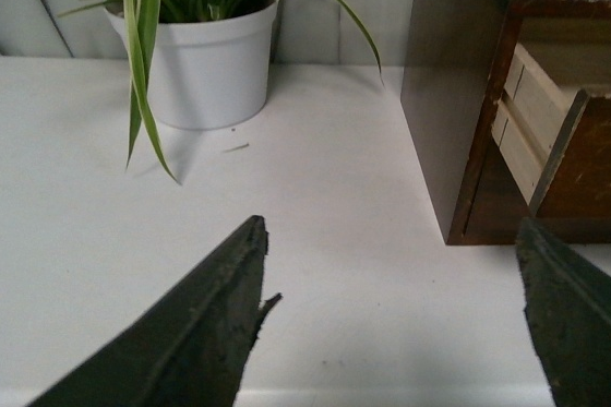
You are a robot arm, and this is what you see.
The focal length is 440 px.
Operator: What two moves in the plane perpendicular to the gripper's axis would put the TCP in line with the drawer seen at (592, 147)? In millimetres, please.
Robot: Aligning the claw with the drawer seen at (592, 147) in the end effector's frame takes 105 mm to the right and 29 mm down.
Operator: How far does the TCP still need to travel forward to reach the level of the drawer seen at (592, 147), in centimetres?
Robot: Roughly 9.6 cm.
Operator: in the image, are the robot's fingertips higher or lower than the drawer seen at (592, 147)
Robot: The robot's fingertips are lower in the image.
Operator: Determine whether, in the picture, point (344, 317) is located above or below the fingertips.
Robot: In the picture, point (344, 317) is below the fingertips.
